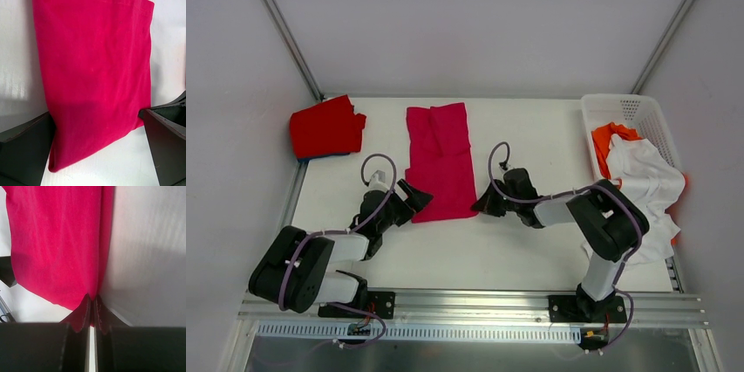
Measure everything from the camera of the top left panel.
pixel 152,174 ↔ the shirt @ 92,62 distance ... 323 millimetres
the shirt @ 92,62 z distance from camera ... 171 millimetres
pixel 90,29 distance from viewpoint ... 169 millimetres
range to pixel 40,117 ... 122 millimetres
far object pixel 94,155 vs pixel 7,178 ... pixel 94,155
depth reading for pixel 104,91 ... 185 millimetres
